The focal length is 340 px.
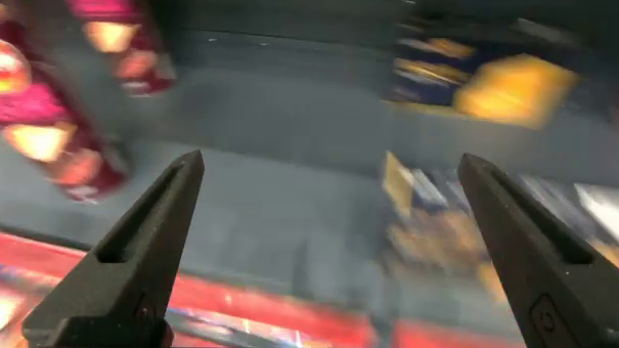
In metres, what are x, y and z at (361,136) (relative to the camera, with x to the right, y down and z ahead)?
(0.060, -0.043, 0.385)

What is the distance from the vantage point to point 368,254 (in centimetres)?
30.2

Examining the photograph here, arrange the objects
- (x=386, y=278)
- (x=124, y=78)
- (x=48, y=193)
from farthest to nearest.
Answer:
1. (x=124, y=78)
2. (x=48, y=193)
3. (x=386, y=278)

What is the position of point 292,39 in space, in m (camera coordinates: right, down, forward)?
(-0.024, -0.184, 0.454)

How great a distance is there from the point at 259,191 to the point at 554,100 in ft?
1.202

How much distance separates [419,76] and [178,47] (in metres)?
0.347

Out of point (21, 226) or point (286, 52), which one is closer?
point (21, 226)

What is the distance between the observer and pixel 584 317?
0.219ft

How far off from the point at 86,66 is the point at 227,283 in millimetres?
411

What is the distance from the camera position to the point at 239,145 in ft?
1.261

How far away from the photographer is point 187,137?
1.296 ft

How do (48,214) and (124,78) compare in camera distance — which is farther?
(124,78)

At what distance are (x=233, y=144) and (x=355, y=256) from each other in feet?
0.616

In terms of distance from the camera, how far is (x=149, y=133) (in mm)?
401

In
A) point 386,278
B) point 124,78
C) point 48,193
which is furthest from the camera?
point 124,78

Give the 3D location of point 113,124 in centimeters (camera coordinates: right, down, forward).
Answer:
(-24.4, -6.2, 41.3)

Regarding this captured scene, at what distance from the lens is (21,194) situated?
35.2 centimetres

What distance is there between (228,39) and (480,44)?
0.337 m

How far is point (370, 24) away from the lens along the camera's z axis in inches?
16.11

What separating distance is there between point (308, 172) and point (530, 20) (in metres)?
0.301

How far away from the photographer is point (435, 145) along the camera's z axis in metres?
0.371

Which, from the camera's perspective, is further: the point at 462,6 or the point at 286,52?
the point at 286,52

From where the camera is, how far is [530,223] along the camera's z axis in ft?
0.292
